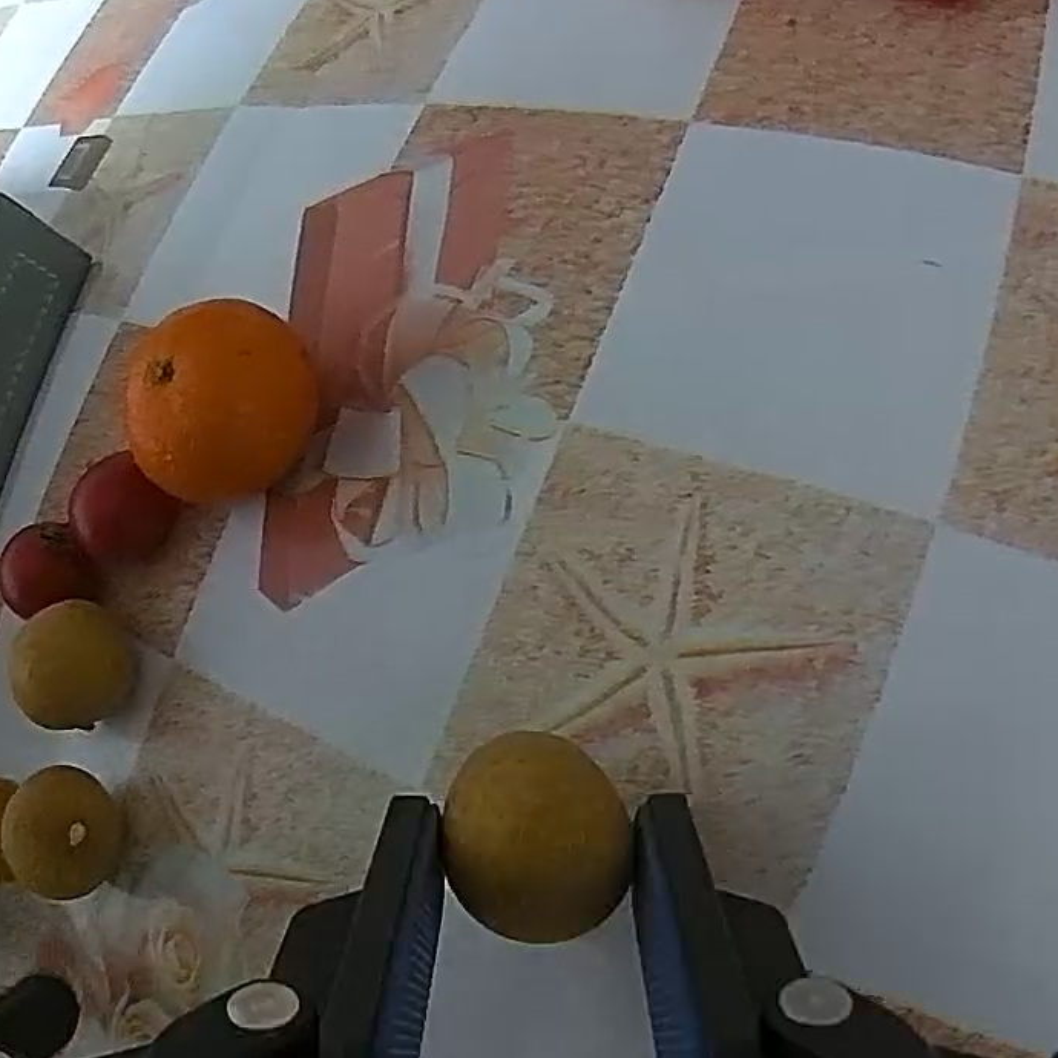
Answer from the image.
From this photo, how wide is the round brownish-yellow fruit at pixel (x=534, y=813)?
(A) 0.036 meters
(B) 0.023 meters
B
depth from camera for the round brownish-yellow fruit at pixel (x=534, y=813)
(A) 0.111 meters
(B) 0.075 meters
A
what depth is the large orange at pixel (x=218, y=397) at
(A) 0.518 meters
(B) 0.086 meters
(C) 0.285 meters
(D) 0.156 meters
D
